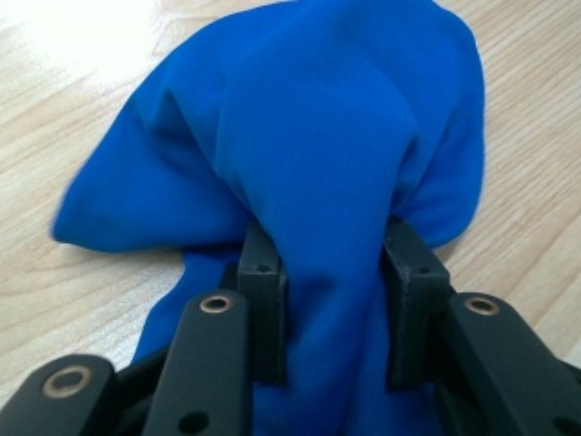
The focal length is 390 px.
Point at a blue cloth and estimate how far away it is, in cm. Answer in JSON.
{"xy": [298, 126], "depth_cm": 7.6}
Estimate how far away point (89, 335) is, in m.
0.113
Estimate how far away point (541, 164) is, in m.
0.136
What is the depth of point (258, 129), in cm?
7.6
